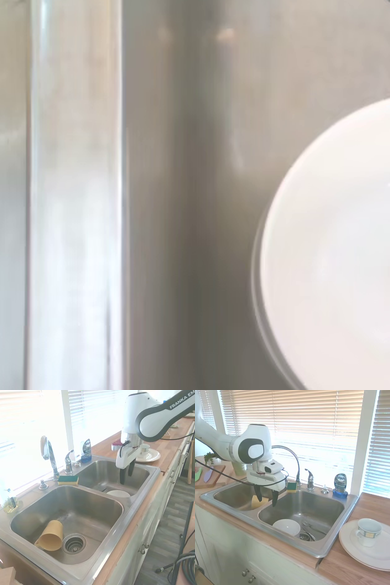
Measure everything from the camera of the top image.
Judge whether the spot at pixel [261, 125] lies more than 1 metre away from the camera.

no

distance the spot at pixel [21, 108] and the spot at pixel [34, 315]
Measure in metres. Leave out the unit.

0.236

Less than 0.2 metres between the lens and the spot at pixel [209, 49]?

no

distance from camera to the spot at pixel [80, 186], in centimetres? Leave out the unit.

22.4

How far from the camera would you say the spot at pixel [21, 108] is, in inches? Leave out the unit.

17.1

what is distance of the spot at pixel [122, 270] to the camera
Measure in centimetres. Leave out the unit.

22.2

